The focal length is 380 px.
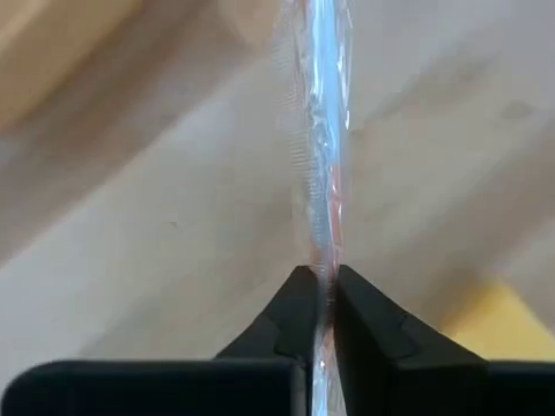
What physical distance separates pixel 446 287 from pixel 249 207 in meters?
0.089

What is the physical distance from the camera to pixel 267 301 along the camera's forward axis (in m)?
0.149

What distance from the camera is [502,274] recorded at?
0.510 ft

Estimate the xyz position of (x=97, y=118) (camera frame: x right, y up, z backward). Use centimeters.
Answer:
(-6.4, 3.2, -13.6)

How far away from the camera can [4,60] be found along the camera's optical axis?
132 millimetres

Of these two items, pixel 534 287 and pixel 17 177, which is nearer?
pixel 17 177

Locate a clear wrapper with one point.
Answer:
(320, 173)

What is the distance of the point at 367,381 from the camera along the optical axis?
6.8 centimetres

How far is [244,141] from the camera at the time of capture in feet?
0.463

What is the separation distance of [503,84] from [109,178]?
15.8 centimetres

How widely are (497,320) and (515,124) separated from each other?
0.082 m

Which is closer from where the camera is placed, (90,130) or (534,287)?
(90,130)

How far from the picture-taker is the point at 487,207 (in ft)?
0.498

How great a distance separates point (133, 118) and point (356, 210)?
9.0cm

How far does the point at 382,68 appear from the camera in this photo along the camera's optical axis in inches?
5.60

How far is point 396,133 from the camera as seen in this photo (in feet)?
0.477

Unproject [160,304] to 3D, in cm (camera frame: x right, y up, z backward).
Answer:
(-4.5, -3.7, -14.5)
